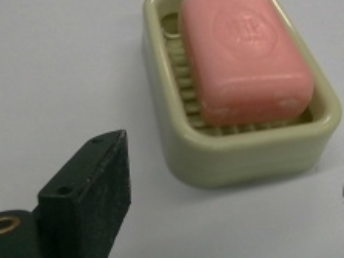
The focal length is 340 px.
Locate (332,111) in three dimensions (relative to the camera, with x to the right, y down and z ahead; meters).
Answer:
(0.077, -0.008, 0.154)

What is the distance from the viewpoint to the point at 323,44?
233 mm

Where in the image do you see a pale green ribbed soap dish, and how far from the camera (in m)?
(245, 152), 0.147 m

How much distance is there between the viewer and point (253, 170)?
0.523ft

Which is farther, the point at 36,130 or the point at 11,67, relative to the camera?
the point at 11,67

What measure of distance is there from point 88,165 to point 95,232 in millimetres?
15

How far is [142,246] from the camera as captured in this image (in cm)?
14.9

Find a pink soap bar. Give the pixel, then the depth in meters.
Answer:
(244,56), 0.154 meters

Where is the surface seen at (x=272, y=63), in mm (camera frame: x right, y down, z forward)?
(47, -30, 152)

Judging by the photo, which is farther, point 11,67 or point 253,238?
point 11,67

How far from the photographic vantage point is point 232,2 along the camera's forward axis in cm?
17.8

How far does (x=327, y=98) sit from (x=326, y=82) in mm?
12

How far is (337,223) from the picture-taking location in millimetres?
155

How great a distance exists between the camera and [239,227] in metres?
0.15

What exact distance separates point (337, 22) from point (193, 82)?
156mm

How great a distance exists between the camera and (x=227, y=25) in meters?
0.17

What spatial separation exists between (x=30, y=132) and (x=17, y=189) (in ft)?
0.11

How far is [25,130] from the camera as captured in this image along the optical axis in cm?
18.5
